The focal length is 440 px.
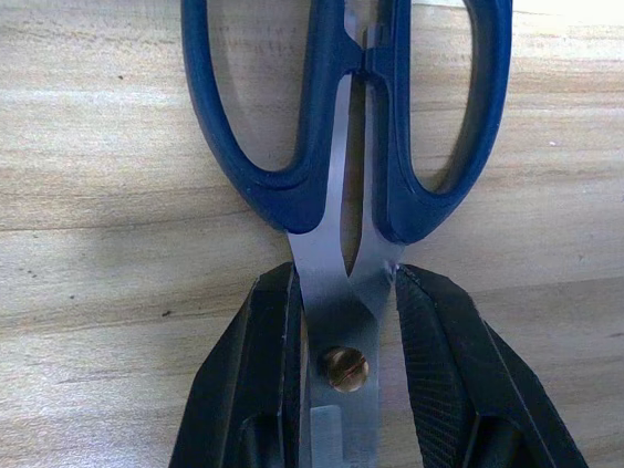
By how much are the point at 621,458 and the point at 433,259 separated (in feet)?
0.27

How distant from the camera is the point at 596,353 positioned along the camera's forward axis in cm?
12.1

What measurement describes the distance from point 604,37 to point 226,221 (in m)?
0.12

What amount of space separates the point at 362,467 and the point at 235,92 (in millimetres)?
92

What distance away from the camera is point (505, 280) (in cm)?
11.6

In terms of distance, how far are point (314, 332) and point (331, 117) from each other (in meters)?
0.05

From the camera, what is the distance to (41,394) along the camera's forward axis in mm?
90

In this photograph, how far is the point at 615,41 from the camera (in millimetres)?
131

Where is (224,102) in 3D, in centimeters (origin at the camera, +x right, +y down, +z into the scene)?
(-2.0, -3.0, 10.0)

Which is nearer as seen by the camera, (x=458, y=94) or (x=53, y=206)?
(x=53, y=206)

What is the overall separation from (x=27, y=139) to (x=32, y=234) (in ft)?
0.07

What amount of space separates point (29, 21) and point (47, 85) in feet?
0.05

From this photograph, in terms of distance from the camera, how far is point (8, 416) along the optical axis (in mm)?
88

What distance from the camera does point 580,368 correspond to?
0.393 feet

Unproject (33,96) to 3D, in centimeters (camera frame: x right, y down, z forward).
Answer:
(-6.1, -3.0, 9.3)

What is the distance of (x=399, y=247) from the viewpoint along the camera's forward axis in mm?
104

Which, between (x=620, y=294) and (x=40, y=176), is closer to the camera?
(x=40, y=176)

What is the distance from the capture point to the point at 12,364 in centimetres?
9.0

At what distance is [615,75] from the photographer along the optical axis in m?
0.13

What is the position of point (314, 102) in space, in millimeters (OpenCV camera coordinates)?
(0, -29, 97)

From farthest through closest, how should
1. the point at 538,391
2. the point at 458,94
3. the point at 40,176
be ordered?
the point at 458,94 → the point at 40,176 → the point at 538,391

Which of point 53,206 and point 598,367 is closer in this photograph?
point 53,206

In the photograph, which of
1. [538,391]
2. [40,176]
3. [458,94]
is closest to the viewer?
[538,391]
